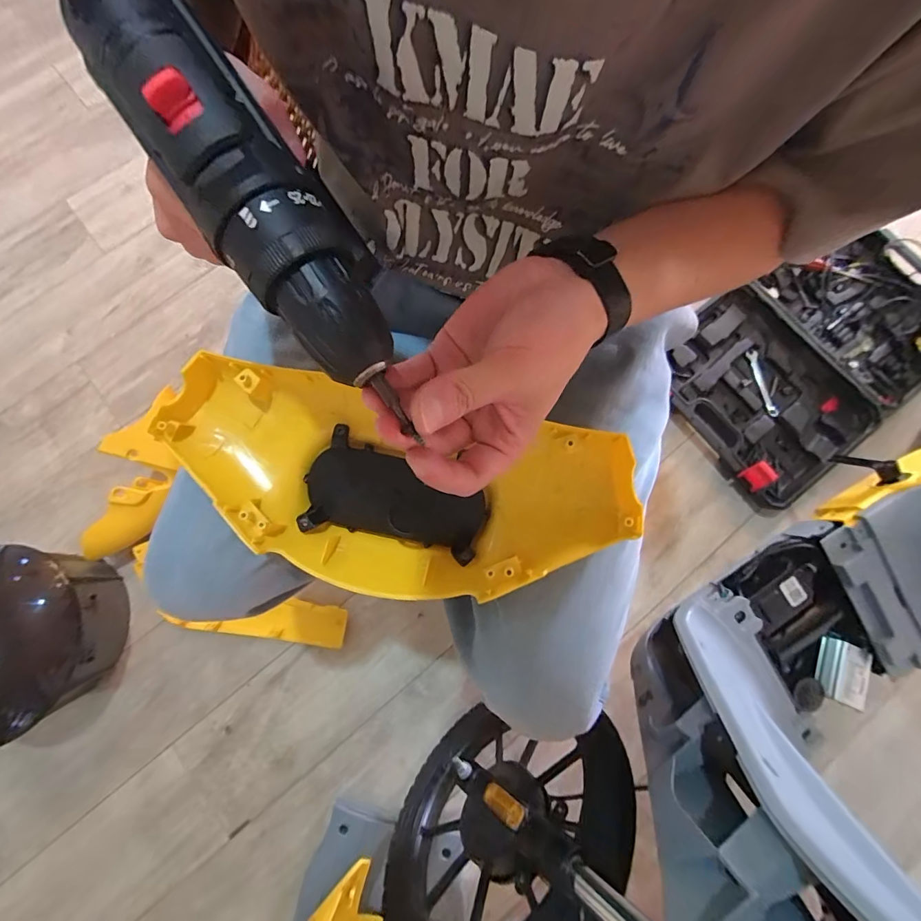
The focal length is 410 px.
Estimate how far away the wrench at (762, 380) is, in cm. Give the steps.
Edges: (749, 349), (774, 418)
Real size parallel to the image plane ≈ 15.4 cm
Apparent size = √((774 − 749)² + (418 − 349)²) = 73 px
Distance = focal length × real size / apparent size = 410 × 15.4 / 73 = 86.5 cm
